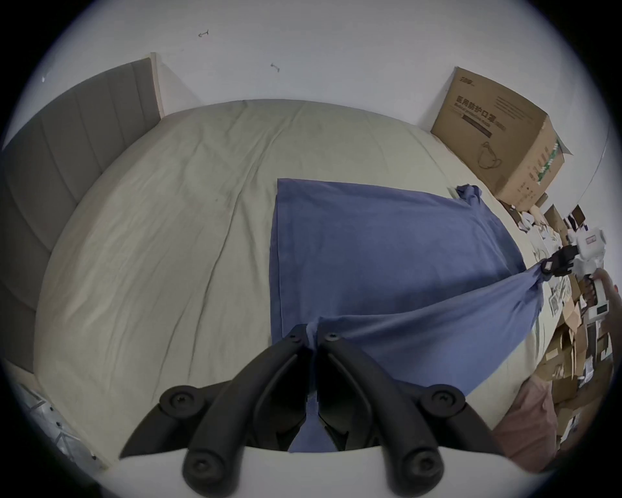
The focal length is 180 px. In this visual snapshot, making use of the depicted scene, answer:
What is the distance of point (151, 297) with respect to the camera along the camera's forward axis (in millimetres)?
158

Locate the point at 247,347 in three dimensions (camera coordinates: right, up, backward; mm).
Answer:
(-60, -93, -153)

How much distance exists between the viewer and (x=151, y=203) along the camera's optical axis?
9.23 inches

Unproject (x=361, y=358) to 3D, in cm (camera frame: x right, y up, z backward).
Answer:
(2.2, -4.7, -6.9)

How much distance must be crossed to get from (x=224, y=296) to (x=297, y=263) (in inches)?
3.49

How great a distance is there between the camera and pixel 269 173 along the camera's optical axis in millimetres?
300

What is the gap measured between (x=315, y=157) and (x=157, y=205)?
0.313 meters

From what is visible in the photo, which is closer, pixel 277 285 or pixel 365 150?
pixel 277 285

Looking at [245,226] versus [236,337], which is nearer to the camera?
[236,337]

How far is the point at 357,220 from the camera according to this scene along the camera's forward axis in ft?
0.836

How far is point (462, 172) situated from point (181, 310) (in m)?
0.878

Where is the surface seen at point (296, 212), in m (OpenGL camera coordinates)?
(-0.021, 0.051, -0.252)

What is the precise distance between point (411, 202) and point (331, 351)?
31.4 cm

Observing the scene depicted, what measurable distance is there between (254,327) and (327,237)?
0.138 m

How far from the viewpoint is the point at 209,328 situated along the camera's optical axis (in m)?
0.156

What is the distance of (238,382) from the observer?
54mm

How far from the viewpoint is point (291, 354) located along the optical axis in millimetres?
76

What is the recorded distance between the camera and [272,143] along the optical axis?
0.368 meters

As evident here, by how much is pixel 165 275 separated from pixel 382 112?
3.640ft

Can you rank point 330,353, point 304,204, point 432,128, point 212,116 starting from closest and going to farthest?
point 330,353
point 304,204
point 212,116
point 432,128

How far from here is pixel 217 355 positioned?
14.3cm

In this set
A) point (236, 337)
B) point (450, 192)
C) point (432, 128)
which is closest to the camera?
point (236, 337)

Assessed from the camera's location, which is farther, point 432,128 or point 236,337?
point 432,128
